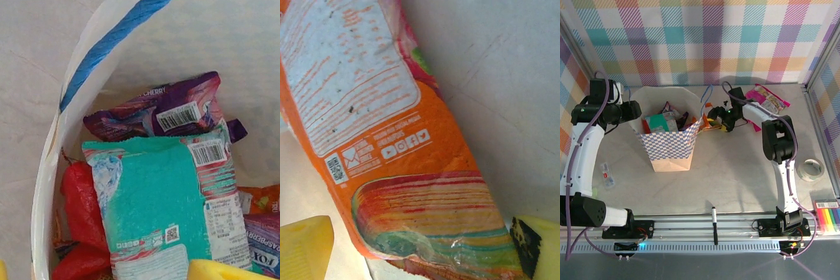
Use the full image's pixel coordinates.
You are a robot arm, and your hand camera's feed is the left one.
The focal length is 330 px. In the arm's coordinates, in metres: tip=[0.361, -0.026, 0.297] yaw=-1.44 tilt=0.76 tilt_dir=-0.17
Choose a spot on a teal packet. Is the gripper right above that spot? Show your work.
Teal packet: at (157, 195)
Spot straight below the gripper: (26, 252)
Offset right in the image ≈ 0.078 m
Offset up in the image ≈ 0.041 m
Image right, in the arm's axes = (cos(yaw), sin(yaw)) = (cos(-1.44), sin(-1.44)) = (0.130, -0.991)
Image up, in the arm's axes = (-sin(yaw), cos(yaw)) = (0.991, 0.130)
Move = offset right × image right + offset up × image up = 0.078 × (0.130, -0.991) + 0.041 × (0.991, 0.130) = (0.051, -0.072) m
New position = tip + move = (0.361, -0.026) + (0.051, -0.072) = (0.412, -0.098) m
Distance to move = √(0.051² + (-0.072)²) = 0.088 m
Lined up (within 0.02 m)? 0.088 ≥ 0.02, so no
